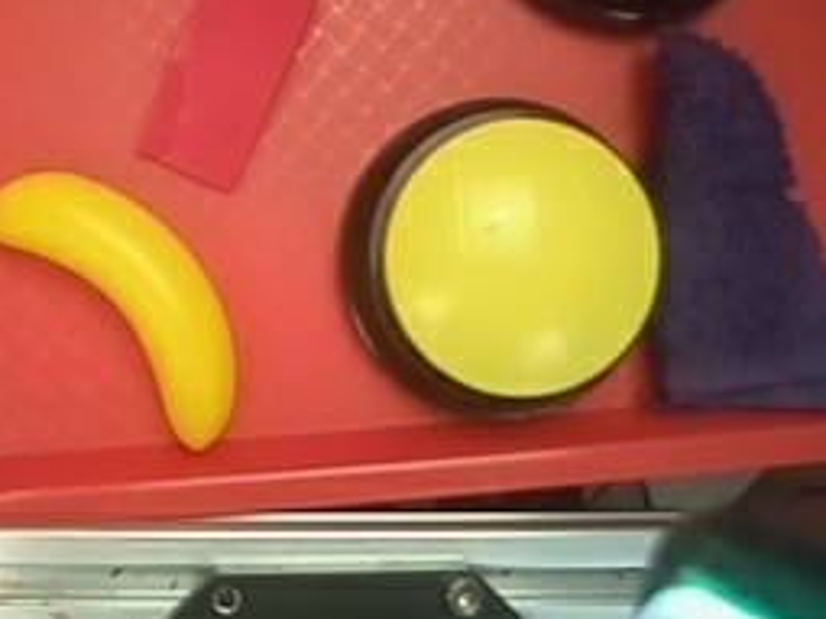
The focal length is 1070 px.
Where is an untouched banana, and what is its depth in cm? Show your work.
Location: (124, 293)
Endpoints: (13, 178), (236, 395)
Size in pixels = √((236 − 13)² + (395 − 178)²) = 311 px
Physical size ≈ 8.3 cm
Depth = focal length × physical size / size in pixels = 1070 × 8.3 / 311 = 28.6 cm
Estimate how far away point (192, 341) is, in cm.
28.0
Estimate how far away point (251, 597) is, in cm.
26.5
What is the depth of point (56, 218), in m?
0.280
